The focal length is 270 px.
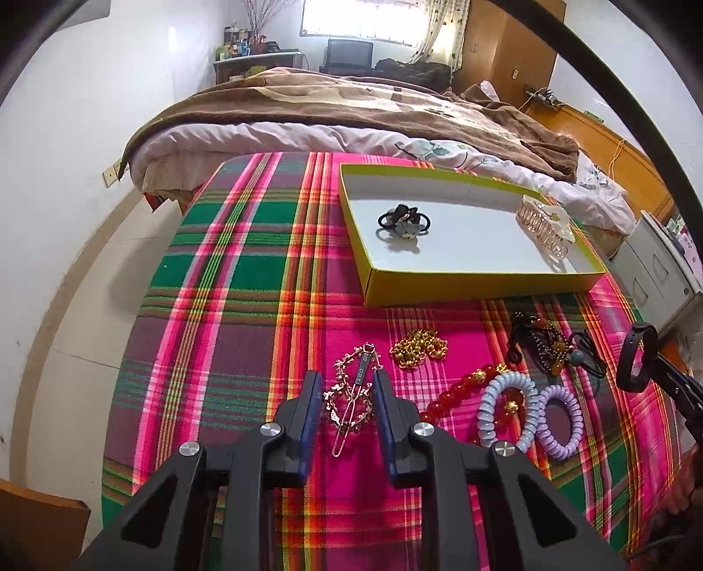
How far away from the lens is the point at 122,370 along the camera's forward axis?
4.97 inches

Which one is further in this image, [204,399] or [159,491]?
[204,399]

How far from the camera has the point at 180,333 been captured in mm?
149

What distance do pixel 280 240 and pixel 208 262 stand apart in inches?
2.42

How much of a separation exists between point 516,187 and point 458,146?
404mm

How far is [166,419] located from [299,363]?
0.09 m

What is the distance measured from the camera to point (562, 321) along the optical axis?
0.625 ft

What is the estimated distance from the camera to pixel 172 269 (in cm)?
18.0

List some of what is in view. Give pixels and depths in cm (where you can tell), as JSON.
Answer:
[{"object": "red bead bracelet", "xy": [457, 393]}, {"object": "bed", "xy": [352, 110]}, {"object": "lilac spiral hair tie", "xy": [560, 417]}, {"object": "grey charm", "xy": [402, 222], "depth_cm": 20.4}, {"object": "white floor", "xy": [95, 311]}, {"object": "pale blue spiral hair tie", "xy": [505, 406]}]

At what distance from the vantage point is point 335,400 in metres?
0.14

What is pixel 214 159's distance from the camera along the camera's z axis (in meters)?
0.52

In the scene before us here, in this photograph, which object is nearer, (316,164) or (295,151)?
(316,164)

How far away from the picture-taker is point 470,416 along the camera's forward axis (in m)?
0.14

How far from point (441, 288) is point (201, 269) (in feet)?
0.57

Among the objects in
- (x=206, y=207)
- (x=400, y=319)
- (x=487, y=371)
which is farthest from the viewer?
(x=206, y=207)

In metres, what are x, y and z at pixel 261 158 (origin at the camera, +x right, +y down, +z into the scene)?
(-0.114, -0.195, 0.304)

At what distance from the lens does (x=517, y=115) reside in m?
1.11

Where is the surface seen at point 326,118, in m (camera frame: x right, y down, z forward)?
(-0.054, -0.470, 0.553)
